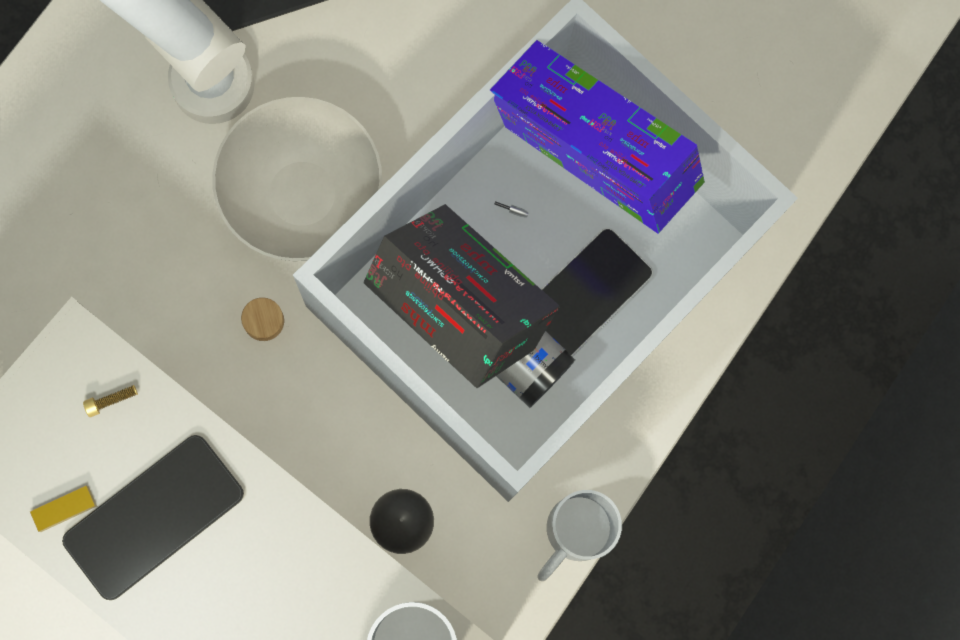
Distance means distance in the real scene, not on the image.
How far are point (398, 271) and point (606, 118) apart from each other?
24.9 centimetres

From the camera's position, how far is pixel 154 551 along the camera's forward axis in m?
1.33

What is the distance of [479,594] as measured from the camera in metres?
1.64

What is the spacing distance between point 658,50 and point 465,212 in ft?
0.93

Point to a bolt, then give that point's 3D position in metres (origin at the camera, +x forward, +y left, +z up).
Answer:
(108, 400), at (1.343, 0.318, -0.069)

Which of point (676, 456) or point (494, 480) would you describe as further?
point (676, 456)

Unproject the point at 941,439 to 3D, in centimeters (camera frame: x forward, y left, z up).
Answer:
(208.4, -61.3, -15.9)

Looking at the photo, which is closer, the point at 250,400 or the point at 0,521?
the point at 0,521

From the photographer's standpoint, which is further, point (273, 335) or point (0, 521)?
point (273, 335)

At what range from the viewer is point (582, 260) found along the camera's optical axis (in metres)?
1.69

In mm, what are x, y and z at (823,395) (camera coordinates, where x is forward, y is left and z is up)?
(2640, -577, -127)

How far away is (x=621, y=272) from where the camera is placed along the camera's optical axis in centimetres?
168.8

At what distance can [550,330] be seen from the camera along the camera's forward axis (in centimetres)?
167.4

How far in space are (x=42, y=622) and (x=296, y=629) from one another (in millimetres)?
414

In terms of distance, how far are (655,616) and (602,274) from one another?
104.1cm

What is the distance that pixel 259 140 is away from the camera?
5.521 ft

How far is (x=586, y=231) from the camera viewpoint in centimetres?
170.2

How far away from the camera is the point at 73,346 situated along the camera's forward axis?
4.468 feet

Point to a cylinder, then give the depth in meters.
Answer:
(262, 319), 1.654 meters
